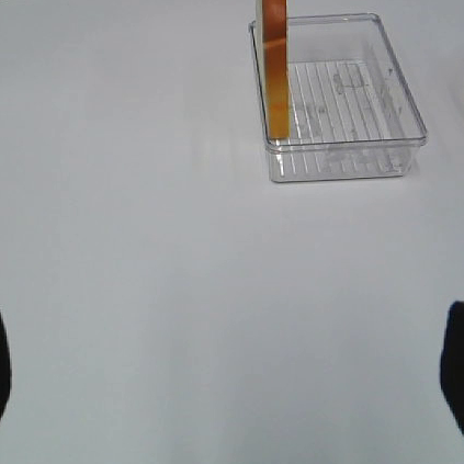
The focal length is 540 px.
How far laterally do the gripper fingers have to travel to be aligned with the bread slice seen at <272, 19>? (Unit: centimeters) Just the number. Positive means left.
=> -4.3
